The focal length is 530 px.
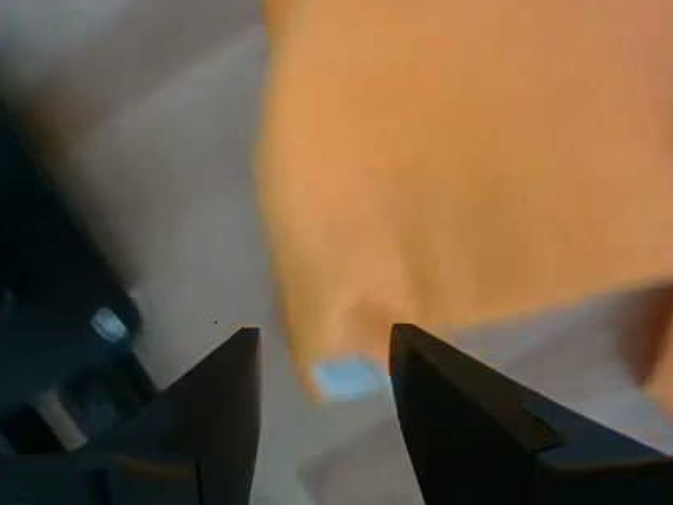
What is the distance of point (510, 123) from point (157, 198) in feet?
0.389

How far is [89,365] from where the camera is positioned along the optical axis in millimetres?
172

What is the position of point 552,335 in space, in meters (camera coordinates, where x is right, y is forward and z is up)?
(0.074, 0.193, -0.029)

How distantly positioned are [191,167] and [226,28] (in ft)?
0.153

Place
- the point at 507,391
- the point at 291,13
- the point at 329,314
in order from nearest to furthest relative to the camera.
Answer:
1. the point at 507,391
2. the point at 291,13
3. the point at 329,314

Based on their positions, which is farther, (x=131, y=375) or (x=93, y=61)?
(x=131, y=375)

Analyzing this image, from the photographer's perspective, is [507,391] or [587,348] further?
[587,348]

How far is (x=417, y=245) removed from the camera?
176 mm

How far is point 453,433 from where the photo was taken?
0.079 m

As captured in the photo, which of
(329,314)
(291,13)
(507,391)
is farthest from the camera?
(329,314)

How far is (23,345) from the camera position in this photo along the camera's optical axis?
0.559ft

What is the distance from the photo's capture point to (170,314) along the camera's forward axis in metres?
0.196

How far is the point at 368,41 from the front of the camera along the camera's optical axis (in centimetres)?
15.9

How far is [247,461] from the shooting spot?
8.5cm

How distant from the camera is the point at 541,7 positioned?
0.157m

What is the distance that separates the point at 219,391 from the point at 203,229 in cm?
12.0

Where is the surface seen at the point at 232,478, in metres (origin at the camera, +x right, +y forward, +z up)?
(-0.015, 0.074, -0.032)

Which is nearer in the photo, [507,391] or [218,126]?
[507,391]

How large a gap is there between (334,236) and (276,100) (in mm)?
46

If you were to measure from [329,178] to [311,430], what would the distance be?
0.334 ft

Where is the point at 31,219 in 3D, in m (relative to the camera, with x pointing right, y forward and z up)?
(-0.098, 0.160, 0.011)

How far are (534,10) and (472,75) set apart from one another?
0.023 m

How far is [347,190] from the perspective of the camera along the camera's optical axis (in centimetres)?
16.9
